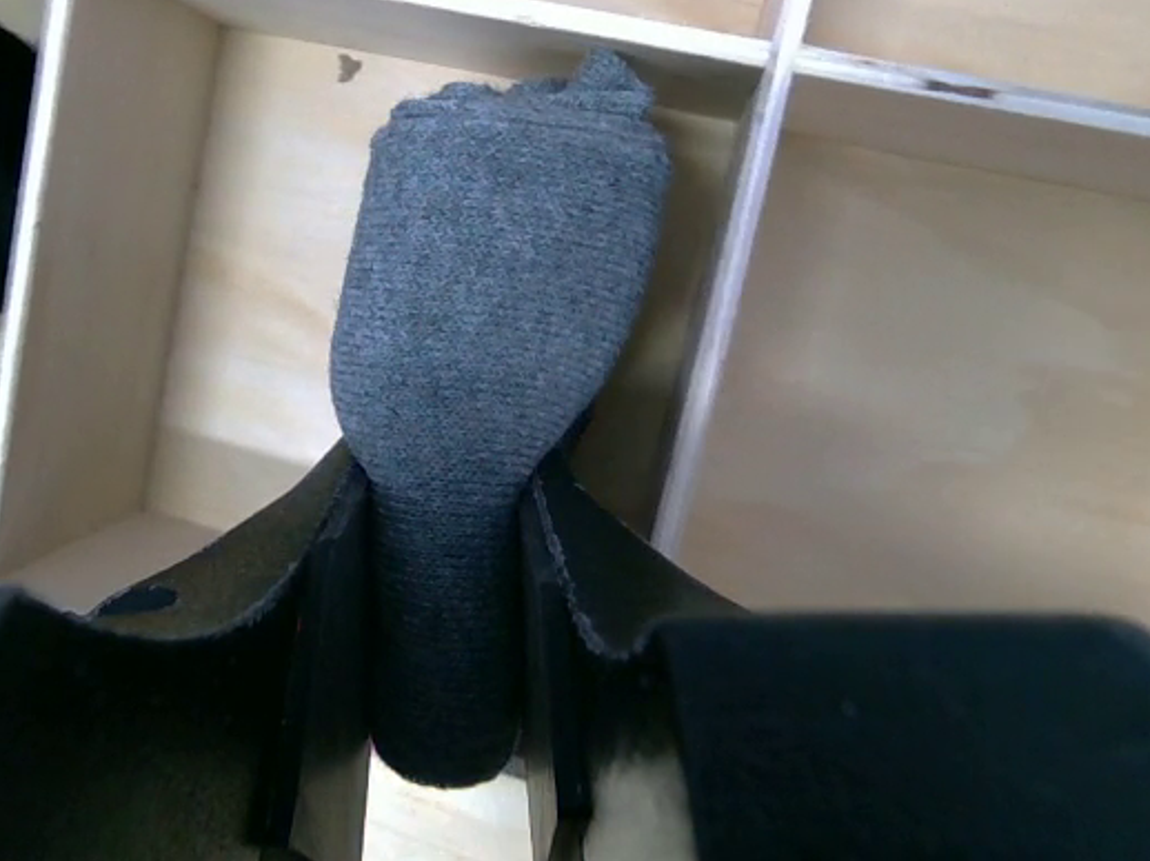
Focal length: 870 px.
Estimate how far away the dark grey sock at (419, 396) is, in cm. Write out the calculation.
Physical size ≈ 3.2 cm
Edges: (331, 379), (566, 427)
Size in pixels = √((566 - 331)² + (427 - 379)²) = 240 px
Depth = focal length · physical size / size in pixels = 870 · 3.2 / 240 = 11.6 cm
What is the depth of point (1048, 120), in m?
0.111
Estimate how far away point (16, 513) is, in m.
0.151
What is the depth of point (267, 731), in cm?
6.5
